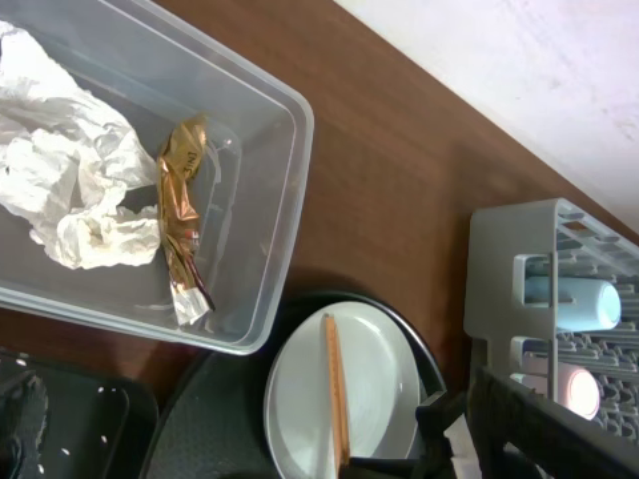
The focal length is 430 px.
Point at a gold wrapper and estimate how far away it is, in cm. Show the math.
Pixel: (181, 155)
Endpoints: (180, 123), (188, 323)
Span in pixels = sqrt((188 - 180)^2 + (323 - 123)^2) = 200 px
Physical span: about 15.2 cm
Depth = focal length * physical span / span in pixels = 430 * 15.2 / 200 = 32.7 cm
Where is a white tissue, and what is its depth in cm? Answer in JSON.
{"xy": [29, 140], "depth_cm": 26.3}
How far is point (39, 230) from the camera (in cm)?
27.4
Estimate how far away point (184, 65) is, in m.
0.30
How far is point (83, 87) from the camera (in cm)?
33.1
